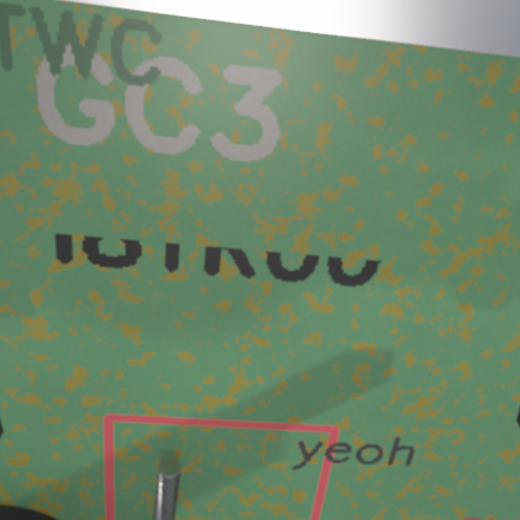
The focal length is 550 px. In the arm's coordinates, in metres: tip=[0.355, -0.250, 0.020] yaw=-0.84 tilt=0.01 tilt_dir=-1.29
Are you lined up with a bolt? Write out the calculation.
Bolt: at (167, 489)
Spot straight below the gripper: (264, 311)
Offset right in the picture ≈ -0.026 m
Offset up in the picture ≈ -0.051 m
Picture right, in the arm's axes = (cos(yaw), sin(yaw)) = (cos(-0.84), sin(-0.84)) = (0.667, -0.745)
Picture up, in the arm's axes = (-sin(yaw), cos(yaw)) = (0.745, 0.667)
Move = offset right · picture right + offset up · picture up = -0.026 · (0.667, -0.745) + (-0.051) · (0.745, 0.667) = (-0.055, -0.015) m
Target = tip + move = (0.355, -0.250) + (-0.055, -0.015) = (0.300, -0.265) m
Length of the move = √((-0.055)² + (-0.015)²) = 0.057 m
Lined up (within 0.02 m)? 0.057 ≥ 0.02, so no
